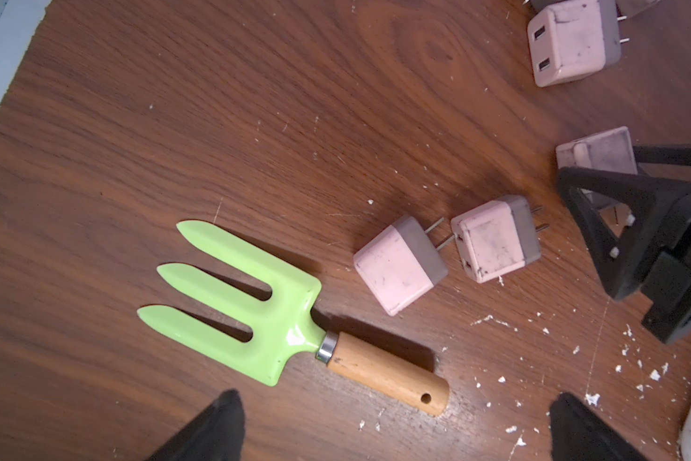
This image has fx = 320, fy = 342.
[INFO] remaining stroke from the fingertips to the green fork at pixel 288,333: 7.6 centimeters.
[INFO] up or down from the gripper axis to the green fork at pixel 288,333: Down.
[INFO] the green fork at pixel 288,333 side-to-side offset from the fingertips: 6.3 centimeters to the left.
